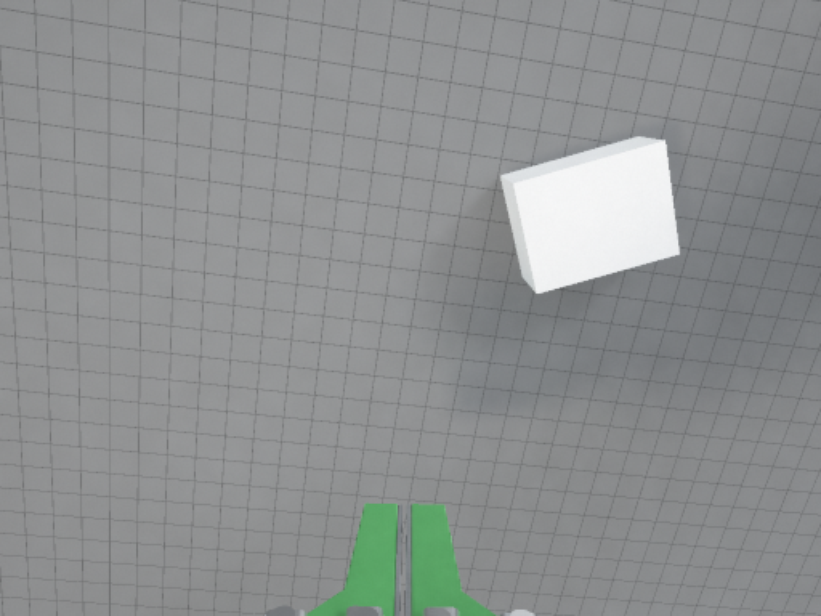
how much the gripper must go left-right, up-down and front-back for touching point (x=808, y=130)?
A. right: 11.6 cm, down: 9.3 cm, forward: 5.4 cm B. left: 11.6 cm, up: 9.3 cm, forward: 5.4 cm C. left: 11.6 cm, down: 9.3 cm, forward: 5.4 cm D. right: 11.6 cm, up: 9.3 cm, forward: 5.4 cm
D.
how much the gripper must go left-right, up-down and front-back for touching the block?
A. right: 5.0 cm, up: 7.2 cm, forward: 3.4 cm B. left: 5.0 cm, up: 7.2 cm, forward: 3.4 cm C. left: 5.0 cm, down: 7.2 cm, forward: 3.4 cm D. right: 5.0 cm, down: 7.2 cm, forward: 3.4 cm
A.
how much the gripper must go left-right, up-down and front-back for touching point (x=32, y=28)?
A. left: 9.4 cm, up: 11.8 cm, forward: 3.9 cm B. right: 9.4 cm, down: 11.8 cm, forward: 3.9 cm C. left: 9.4 cm, down: 11.8 cm, forward: 3.9 cm D. right: 9.4 cm, up: 11.8 cm, forward: 3.9 cm
A.
how much the gripper must go left-right, up-down and front-back for touching point (x=707, y=149)?
A. left: 8.7 cm, down: 8.8 cm, forward: 5.2 cm B. left: 8.7 cm, up: 8.8 cm, forward: 5.2 cm C. right: 8.7 cm, up: 8.8 cm, forward: 5.2 cm D. right: 8.7 cm, down: 8.8 cm, forward: 5.2 cm
C.
